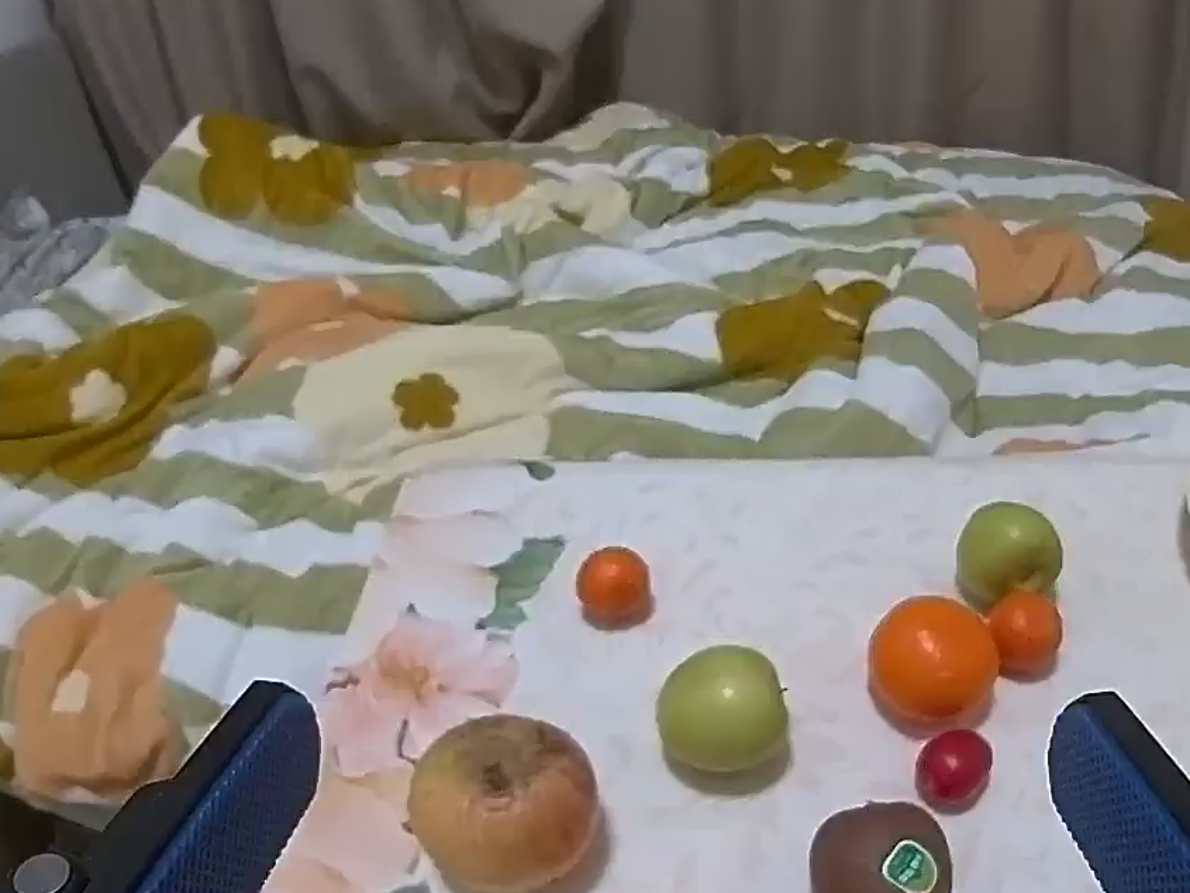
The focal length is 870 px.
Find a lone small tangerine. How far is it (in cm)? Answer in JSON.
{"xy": [614, 586], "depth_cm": 40.2}
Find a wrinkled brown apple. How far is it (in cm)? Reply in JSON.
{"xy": [502, 804], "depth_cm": 27.8}
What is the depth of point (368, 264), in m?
1.004
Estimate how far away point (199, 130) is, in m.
1.020
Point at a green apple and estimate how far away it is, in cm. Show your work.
Position in the image: (720, 710)
Edge pixels: (655, 718), (789, 718)
Span in the image = 789 - 655 = 134 px
Actual span ≈ 5.3 cm
Depth = focal length * actual span / span in the image = 870 * 5.3 / 134 = 34.4 cm
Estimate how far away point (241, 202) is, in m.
1.014
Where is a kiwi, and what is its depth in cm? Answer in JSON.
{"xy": [882, 886], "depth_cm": 27.0}
